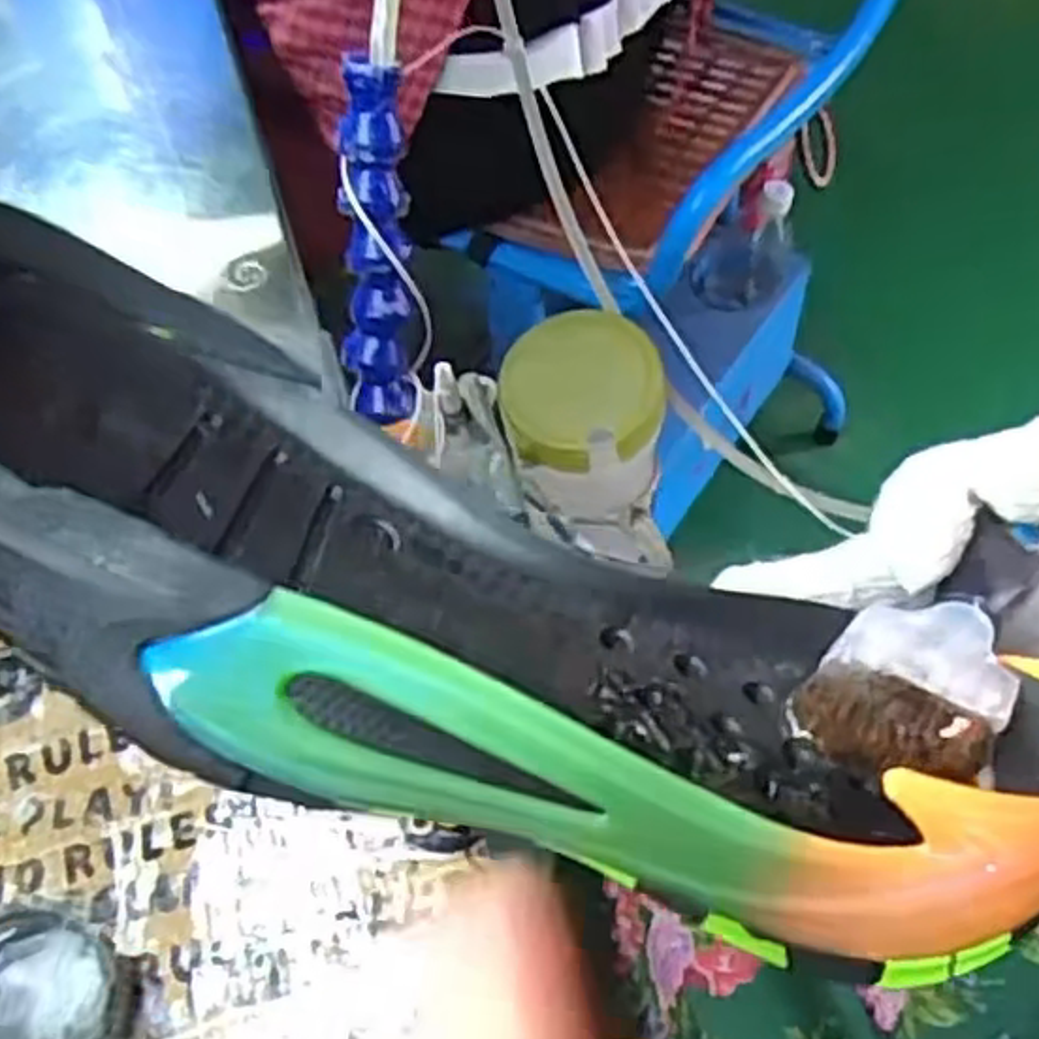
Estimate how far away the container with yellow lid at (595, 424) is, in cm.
53.8
